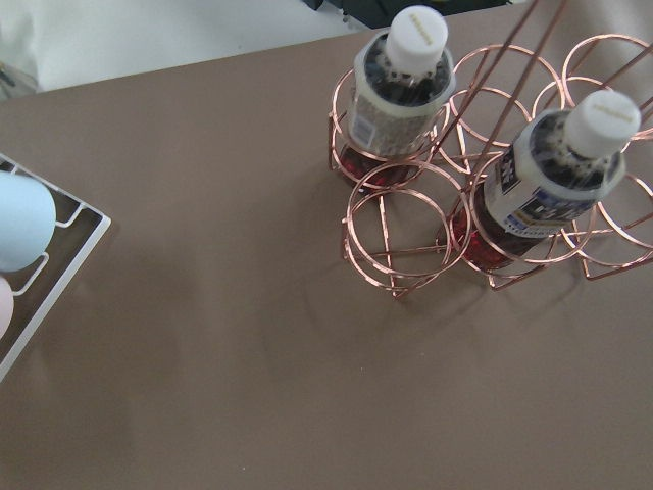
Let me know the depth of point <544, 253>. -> Somewhere near 44.7 centimeters.
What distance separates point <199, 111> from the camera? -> 48.3 centimeters, roughly.
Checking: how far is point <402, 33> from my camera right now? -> I'd estimate 28.0 centimeters.
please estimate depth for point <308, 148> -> The camera is 47.4 centimeters from point <308, 148>.
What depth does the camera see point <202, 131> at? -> Depth: 47.7 centimeters.
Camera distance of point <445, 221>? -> Roughly 43.1 centimeters.
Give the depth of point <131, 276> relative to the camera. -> Maybe 43.9 centimeters.
